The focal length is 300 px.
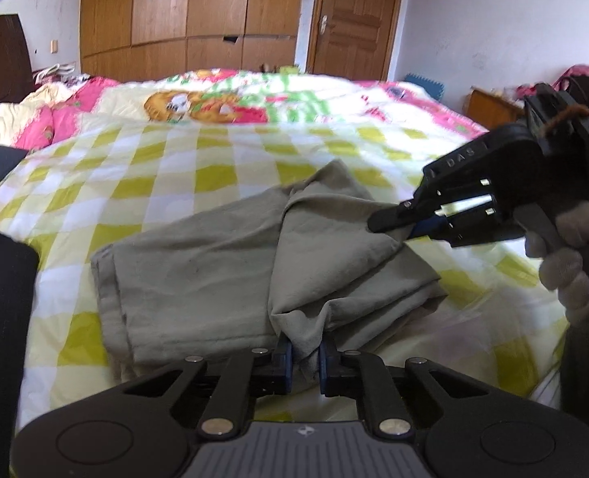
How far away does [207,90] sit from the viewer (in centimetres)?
90.6

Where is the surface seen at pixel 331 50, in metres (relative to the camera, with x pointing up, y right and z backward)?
(1.836, 0.336, -2.477)

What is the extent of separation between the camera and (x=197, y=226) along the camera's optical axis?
0.865 ft

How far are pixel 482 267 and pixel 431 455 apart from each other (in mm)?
310

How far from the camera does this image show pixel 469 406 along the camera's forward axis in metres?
0.06

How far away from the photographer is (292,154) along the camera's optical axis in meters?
0.47

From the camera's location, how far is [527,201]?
0.17 meters

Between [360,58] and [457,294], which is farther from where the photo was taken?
[360,58]

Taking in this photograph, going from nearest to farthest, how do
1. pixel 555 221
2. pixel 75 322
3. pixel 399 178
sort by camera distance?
pixel 555 221, pixel 75 322, pixel 399 178

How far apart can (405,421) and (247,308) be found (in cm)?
14.7

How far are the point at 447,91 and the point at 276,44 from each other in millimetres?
1443

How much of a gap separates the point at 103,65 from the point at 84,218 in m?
2.22

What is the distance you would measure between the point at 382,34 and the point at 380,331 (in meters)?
3.21

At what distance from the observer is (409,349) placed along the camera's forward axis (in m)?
0.20

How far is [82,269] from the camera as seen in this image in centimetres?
23.5

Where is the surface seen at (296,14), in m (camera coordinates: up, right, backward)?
(1.710, 0.002, -1.810)

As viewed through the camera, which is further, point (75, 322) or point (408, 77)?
point (408, 77)

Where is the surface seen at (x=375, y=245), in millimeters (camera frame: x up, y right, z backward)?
(-4, 60, -219)

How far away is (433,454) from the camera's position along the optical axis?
0.04m

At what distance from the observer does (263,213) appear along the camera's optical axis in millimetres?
283

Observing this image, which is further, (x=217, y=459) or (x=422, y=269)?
(x=422, y=269)

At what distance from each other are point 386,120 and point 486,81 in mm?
1734

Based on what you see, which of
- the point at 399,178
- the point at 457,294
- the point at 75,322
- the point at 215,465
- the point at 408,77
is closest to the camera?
the point at 215,465
